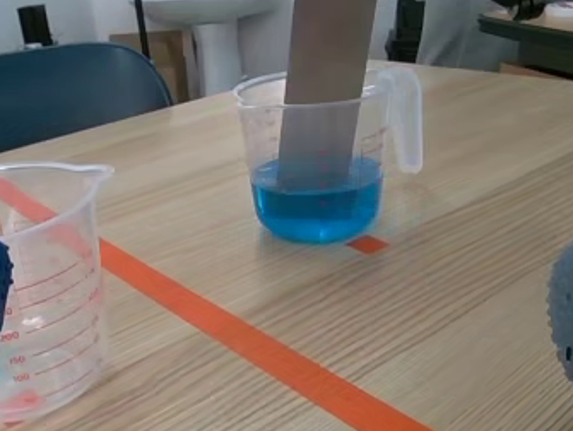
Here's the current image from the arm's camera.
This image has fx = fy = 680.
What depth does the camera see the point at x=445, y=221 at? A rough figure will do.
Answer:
It's 17 inches away.
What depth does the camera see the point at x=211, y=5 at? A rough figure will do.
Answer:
It's 76 inches away.
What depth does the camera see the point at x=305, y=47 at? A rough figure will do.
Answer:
It's 15 inches away.
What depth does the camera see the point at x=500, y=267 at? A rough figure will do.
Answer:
It's 15 inches away.
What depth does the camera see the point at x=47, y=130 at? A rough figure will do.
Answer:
It's 28 inches away.
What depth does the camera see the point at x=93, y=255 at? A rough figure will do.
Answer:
It's 11 inches away.
